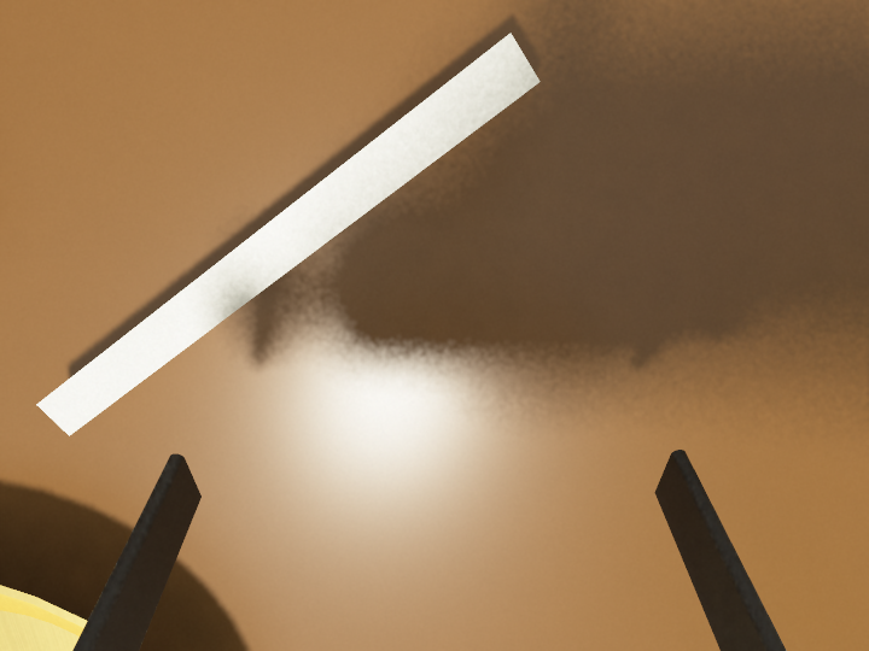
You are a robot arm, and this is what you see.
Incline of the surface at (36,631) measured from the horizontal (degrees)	0
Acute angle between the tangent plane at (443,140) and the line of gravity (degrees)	90
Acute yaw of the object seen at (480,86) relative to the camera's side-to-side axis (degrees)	36
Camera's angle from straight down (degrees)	18
